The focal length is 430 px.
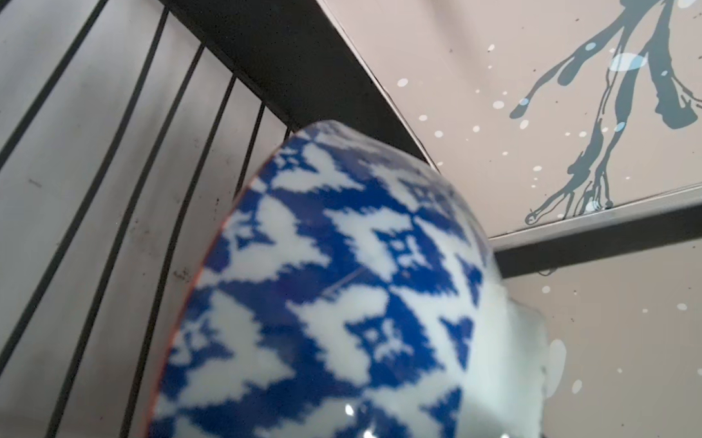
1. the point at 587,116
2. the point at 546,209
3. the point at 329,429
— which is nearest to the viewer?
the point at 329,429

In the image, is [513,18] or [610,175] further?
[610,175]

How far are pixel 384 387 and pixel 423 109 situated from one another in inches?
16.53

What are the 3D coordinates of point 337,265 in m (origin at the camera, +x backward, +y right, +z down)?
(-0.072, -0.002, 0.007)

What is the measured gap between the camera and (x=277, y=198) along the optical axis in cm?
7.7

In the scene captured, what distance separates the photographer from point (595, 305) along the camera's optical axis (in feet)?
1.73

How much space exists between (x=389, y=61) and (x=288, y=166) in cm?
36.6

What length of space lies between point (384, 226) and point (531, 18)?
0.38 metres

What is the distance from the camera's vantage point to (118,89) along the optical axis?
141 mm

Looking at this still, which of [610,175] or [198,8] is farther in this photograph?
[610,175]

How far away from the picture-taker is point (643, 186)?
51.2cm

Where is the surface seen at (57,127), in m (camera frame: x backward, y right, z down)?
(-0.125, -0.085, -0.025)

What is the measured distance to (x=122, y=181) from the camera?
0.14 meters

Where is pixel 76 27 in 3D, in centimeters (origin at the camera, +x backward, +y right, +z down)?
(-13.5, -8.7, -5.7)

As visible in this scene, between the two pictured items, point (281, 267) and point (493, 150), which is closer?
point (281, 267)

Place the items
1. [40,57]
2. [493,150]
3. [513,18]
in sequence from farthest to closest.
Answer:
[493,150] → [513,18] → [40,57]

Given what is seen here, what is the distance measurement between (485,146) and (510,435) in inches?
17.71

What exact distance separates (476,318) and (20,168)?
0.12 meters

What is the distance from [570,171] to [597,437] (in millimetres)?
266

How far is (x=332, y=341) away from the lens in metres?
0.07

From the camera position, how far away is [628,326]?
496mm

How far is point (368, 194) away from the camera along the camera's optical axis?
0.08 m

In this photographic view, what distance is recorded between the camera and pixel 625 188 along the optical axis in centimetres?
51.8
